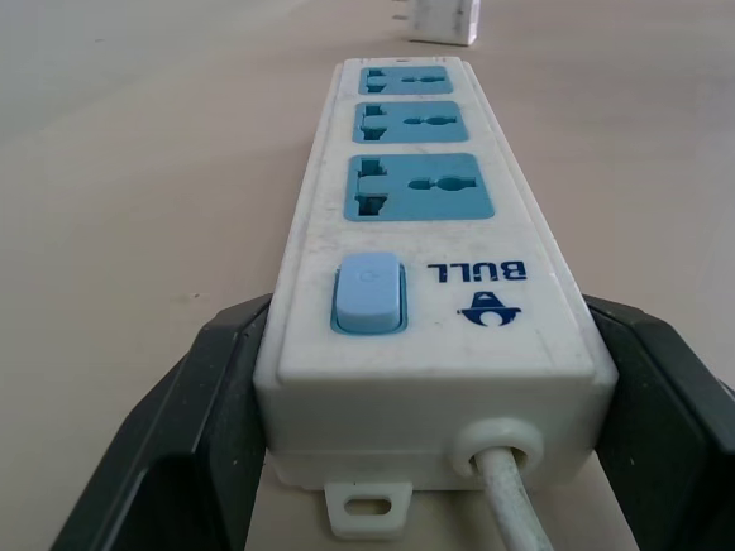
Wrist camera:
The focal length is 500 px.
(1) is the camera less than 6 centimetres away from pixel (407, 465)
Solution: No.
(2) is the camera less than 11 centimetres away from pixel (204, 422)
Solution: Yes.
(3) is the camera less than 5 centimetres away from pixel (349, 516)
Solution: No.
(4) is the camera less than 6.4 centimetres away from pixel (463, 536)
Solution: No.
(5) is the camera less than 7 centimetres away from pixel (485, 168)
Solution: No.
